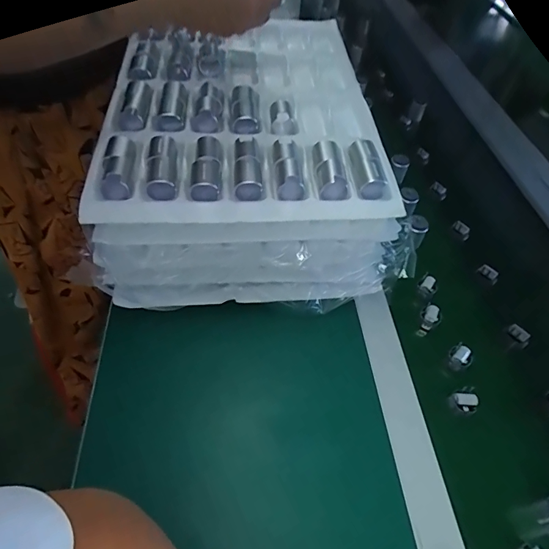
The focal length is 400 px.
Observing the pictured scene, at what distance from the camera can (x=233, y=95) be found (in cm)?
49.1

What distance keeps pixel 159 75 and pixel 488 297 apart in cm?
50.6

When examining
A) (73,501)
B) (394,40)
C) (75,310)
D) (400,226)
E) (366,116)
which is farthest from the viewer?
(394,40)

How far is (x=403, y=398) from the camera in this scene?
0.443 meters

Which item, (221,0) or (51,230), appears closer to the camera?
(221,0)

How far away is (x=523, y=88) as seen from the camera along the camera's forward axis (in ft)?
3.886

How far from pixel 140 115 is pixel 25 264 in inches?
11.99

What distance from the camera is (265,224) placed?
396mm

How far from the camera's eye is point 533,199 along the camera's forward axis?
74.8cm

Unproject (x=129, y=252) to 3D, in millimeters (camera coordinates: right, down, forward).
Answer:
(-150, -22, 415)

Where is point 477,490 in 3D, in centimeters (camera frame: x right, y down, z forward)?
(20.2, 21.5, 40.0)

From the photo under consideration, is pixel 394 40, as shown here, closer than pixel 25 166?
No

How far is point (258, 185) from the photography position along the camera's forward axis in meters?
0.411

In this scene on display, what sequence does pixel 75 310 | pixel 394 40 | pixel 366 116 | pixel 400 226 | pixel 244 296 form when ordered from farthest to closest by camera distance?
pixel 394 40, pixel 75 310, pixel 366 116, pixel 244 296, pixel 400 226

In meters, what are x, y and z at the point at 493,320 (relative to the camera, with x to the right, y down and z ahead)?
(0.278, 0.059, 0.510)

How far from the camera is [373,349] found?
1.518ft

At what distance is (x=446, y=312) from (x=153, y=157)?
1.296 feet

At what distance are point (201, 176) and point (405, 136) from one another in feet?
1.676

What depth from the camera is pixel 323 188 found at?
1.340ft

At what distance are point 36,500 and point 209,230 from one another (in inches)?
9.95

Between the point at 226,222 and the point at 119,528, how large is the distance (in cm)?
26.3

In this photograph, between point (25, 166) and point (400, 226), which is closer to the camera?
point (400, 226)

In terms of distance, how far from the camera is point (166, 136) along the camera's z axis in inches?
17.06
